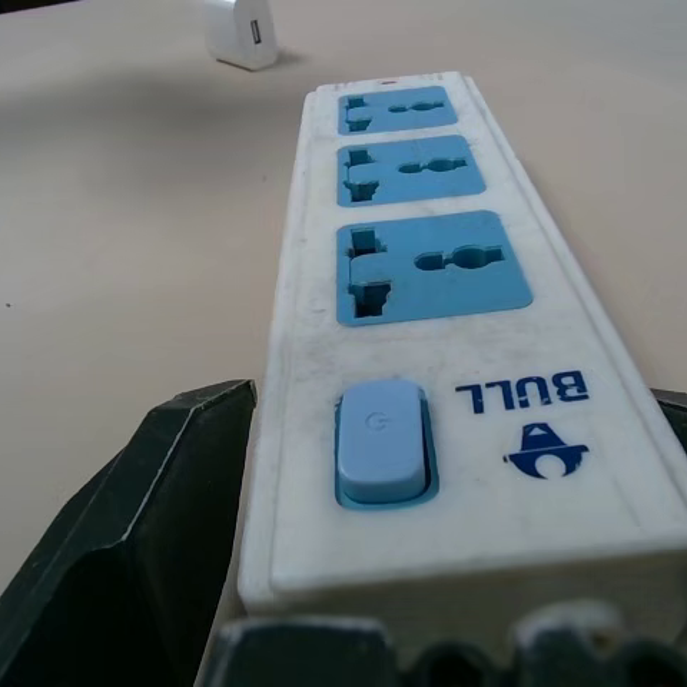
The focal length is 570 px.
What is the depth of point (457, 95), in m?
0.167
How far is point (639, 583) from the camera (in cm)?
6.3
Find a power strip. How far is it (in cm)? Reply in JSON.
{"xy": [468, 464], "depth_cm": 7.0}
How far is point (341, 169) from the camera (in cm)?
13.6
